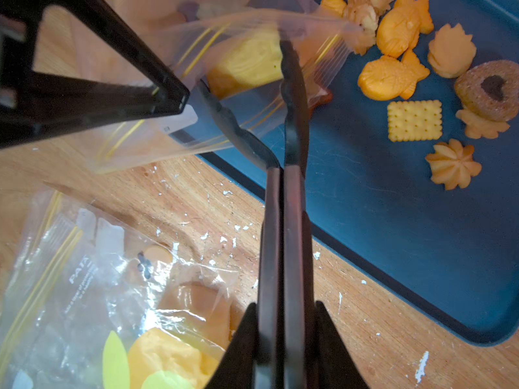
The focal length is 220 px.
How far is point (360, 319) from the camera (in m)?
0.208
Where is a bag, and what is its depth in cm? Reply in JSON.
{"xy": [116, 313], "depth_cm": 16.9}
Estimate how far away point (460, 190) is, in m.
0.204
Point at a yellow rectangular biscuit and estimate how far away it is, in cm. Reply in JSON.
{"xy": [415, 118], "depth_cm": 19.5}
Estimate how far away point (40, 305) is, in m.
0.184
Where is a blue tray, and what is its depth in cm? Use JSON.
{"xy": [465, 250], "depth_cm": 20.4}
